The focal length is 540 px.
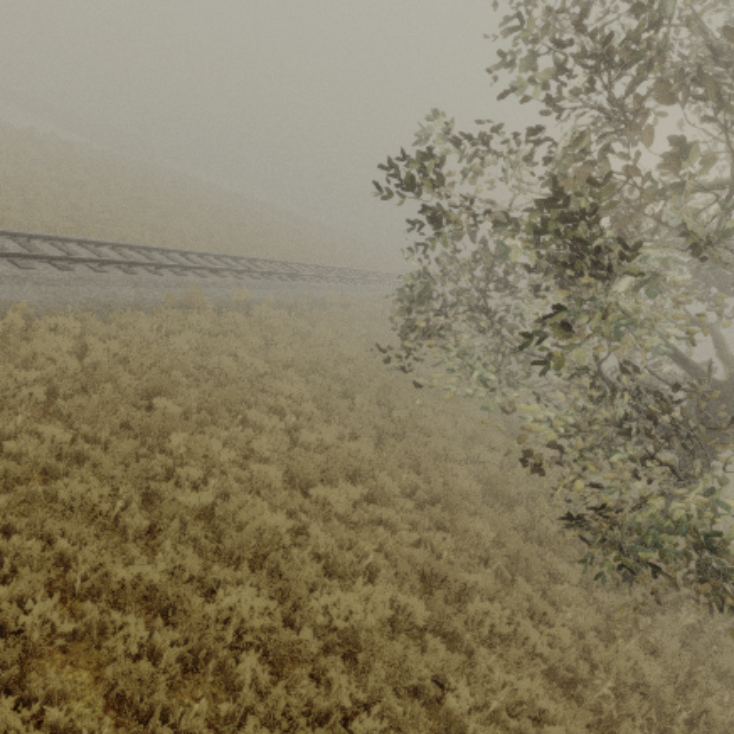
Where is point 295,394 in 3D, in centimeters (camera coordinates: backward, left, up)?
(-1272, 175, -66)

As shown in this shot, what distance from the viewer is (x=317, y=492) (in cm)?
946

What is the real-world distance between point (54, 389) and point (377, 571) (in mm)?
6319

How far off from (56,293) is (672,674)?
1376cm

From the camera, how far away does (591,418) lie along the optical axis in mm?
8345

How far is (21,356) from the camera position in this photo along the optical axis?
352 inches

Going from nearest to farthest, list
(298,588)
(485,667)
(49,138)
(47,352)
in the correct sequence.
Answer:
(298,588) < (485,667) < (47,352) < (49,138)

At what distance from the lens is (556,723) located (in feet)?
23.2

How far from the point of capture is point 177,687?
5.28 meters

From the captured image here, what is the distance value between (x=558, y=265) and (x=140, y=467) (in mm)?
6335

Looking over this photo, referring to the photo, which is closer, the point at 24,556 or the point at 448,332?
the point at 24,556

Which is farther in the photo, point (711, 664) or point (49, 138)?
point (49, 138)

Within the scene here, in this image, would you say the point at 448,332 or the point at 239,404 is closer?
the point at 239,404

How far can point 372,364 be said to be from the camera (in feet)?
58.6

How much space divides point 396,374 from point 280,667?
41.3 feet

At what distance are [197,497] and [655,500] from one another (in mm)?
5931

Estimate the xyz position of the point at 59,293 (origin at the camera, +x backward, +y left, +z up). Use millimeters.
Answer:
(-11823, 7165, 1704)

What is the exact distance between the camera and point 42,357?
9.00 metres

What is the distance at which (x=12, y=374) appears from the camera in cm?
851

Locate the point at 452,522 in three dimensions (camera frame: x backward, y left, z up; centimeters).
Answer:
(-1007, -150, -285)

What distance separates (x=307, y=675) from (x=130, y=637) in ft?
6.48

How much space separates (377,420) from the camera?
13.4m

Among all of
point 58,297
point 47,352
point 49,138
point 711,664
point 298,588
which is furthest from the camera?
point 49,138
